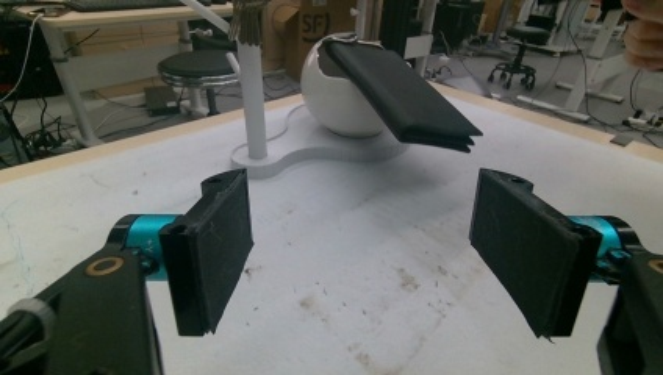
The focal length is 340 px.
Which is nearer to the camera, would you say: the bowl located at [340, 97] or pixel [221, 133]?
the bowl located at [340, 97]
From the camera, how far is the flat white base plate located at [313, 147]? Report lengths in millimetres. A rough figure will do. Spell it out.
three hundred eighty-seven millimetres
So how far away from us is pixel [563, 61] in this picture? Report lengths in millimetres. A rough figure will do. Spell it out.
three thousand five hundred fifteen millimetres
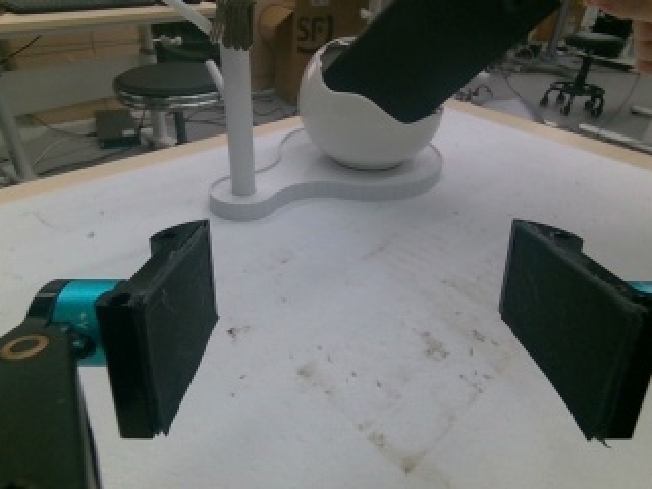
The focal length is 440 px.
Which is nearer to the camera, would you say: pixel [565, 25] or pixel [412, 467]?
pixel [412, 467]
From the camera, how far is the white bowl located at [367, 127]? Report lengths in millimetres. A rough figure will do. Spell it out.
three hundred seventy millimetres
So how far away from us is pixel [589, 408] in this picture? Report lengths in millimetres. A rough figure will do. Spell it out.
seventy-nine millimetres
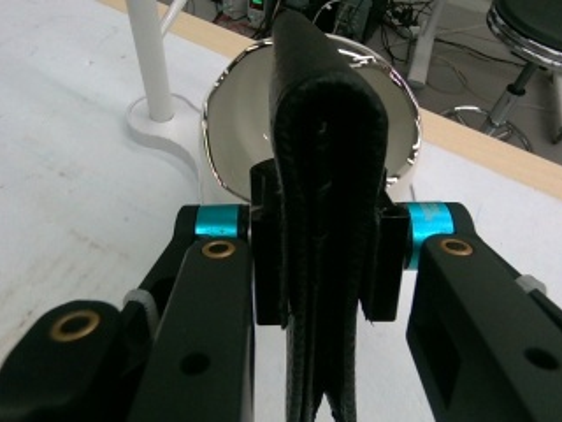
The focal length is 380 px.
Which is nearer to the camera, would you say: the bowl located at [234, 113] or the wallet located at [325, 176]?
the wallet
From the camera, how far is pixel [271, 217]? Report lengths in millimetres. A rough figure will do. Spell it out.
eighty-seven millimetres
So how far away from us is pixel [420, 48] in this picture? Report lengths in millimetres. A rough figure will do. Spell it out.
one thousand five hundred sixty-one millimetres
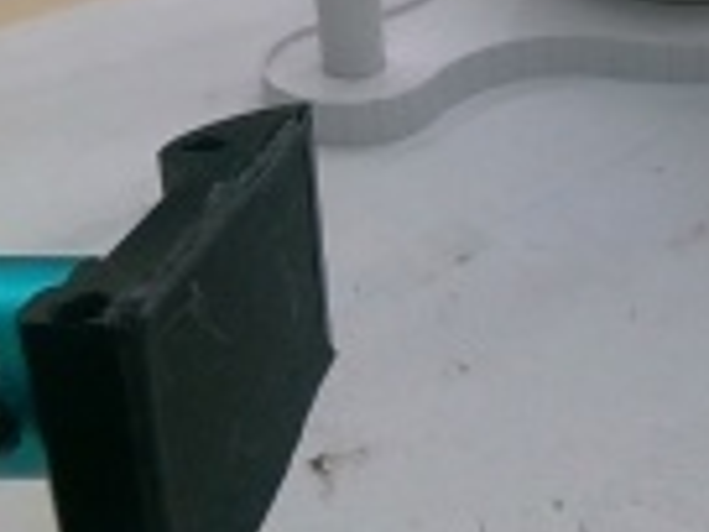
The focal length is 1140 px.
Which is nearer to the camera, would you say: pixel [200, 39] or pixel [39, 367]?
pixel [39, 367]
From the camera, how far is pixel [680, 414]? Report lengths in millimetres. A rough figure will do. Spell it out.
two hundred fifty-two millimetres
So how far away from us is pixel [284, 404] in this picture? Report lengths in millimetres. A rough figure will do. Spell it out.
one hundred millimetres
